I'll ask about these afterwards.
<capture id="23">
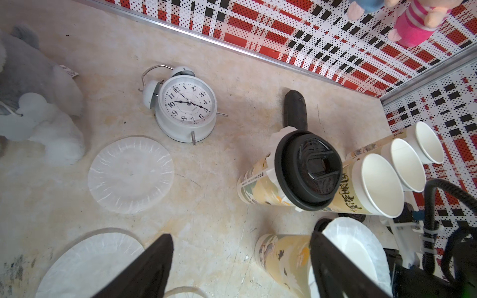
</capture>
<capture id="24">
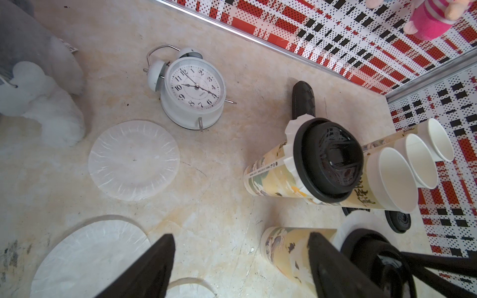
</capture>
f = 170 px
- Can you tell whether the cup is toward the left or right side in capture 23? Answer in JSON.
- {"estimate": "right"}
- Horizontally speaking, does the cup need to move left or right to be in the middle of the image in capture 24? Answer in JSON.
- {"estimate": "left"}
